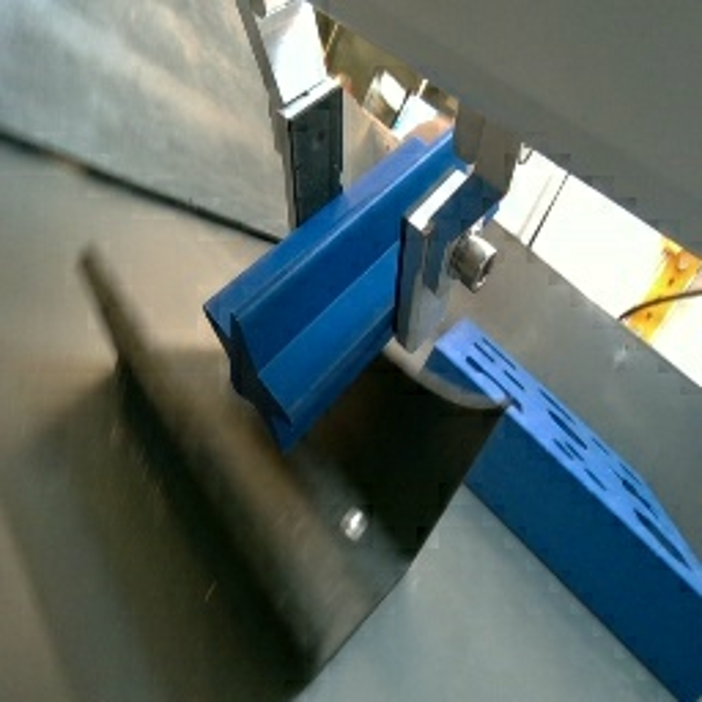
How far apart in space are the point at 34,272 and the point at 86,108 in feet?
0.462

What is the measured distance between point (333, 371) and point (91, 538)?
7.6cm

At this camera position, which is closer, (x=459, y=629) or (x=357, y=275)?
(x=357, y=275)

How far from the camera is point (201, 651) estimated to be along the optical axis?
11.5 centimetres

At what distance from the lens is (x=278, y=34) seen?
0.120 metres

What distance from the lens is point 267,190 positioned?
17.12 inches

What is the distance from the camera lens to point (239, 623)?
12.7cm

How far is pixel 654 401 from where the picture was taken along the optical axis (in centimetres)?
50.1

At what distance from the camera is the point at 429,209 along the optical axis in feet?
0.352

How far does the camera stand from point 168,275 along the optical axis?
0.254m

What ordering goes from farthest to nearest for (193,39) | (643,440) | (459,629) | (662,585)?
(643,440) → (193,39) → (662,585) → (459,629)

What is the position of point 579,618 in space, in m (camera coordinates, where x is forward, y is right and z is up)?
(0.265, 0.148, -0.126)

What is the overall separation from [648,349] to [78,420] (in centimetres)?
58.8

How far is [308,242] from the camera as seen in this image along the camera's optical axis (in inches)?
5.06

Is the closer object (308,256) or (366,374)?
(308,256)

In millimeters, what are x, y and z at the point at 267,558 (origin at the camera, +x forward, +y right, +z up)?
(143, -25, -52)

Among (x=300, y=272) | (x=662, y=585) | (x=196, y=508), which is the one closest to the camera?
(x=300, y=272)

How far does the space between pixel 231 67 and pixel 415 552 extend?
0.378 metres

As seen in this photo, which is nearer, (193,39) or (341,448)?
(341,448)

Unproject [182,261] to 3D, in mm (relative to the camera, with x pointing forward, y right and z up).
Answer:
(279, -105, 44)

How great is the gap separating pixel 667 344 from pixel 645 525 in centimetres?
40.2

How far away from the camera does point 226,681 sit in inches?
4.46

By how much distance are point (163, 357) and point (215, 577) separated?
0.268 ft
